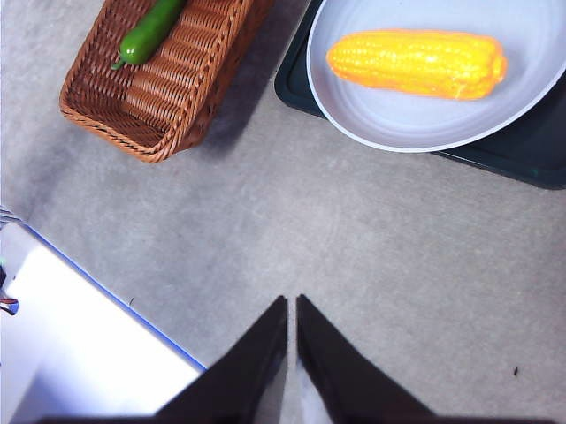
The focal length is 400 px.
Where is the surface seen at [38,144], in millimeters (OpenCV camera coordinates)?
(-347, -92, 553)

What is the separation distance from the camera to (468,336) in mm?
276

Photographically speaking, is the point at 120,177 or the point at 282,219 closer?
the point at 282,219

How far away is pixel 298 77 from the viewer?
1.249 ft

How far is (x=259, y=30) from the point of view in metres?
0.416

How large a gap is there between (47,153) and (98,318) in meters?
0.253

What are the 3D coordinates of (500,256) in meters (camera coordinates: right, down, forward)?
(0.145, 0.032, 0.277)

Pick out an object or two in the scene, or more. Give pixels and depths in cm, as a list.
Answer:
- plate (390,123): 32.7 cm
- green pepper (149,30): 44.3 cm
- corn (416,64): 28.4 cm

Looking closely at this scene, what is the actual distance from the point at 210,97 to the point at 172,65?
0.100 metres

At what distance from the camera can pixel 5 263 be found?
520mm

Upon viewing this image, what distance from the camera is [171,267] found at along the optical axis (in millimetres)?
405

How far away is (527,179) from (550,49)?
0.092 m

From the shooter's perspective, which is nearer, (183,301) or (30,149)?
(183,301)

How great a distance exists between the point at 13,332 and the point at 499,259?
536 mm

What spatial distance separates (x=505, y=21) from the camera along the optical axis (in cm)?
30.2

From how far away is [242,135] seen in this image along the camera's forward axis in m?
0.399

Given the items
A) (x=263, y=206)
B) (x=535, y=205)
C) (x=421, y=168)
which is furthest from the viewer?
(x=263, y=206)

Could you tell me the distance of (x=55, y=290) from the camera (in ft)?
1.541
